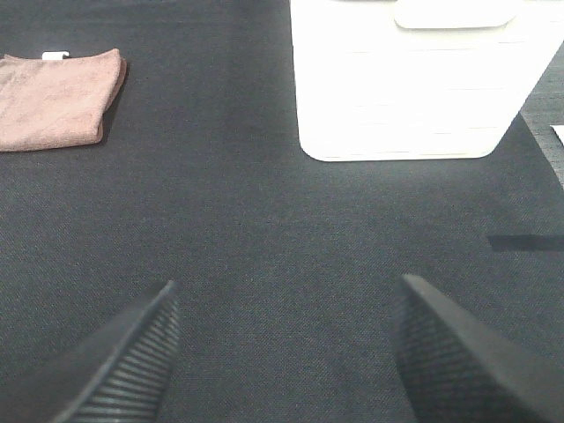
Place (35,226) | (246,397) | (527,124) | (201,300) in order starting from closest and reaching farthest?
1. (246,397)
2. (201,300)
3. (35,226)
4. (527,124)

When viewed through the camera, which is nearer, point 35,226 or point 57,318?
point 57,318

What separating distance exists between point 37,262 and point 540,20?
0.461 metres

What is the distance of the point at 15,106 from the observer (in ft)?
1.765

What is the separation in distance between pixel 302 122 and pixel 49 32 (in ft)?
1.492

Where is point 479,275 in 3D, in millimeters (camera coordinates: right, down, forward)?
(172, 69, 387)

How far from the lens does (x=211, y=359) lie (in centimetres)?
34.7

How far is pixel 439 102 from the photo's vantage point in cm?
39.7

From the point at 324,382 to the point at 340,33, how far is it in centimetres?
26.5

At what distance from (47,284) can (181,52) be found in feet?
1.205

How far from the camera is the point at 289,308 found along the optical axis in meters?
0.372

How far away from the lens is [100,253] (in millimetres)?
410

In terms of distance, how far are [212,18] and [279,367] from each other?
53.6cm

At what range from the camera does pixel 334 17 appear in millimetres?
325

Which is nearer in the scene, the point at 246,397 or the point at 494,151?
the point at 246,397

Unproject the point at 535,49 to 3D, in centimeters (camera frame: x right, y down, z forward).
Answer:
(19.9, -11.5, 35.0)

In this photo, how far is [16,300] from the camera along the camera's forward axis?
38.1cm

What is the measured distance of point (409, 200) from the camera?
44.1 cm

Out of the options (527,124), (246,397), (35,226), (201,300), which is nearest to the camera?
(246,397)

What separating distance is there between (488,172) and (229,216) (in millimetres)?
272

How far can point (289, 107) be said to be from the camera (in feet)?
1.773

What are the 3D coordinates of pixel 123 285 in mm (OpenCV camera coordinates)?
(-139, 78, 389)

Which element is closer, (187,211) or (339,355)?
(339,355)
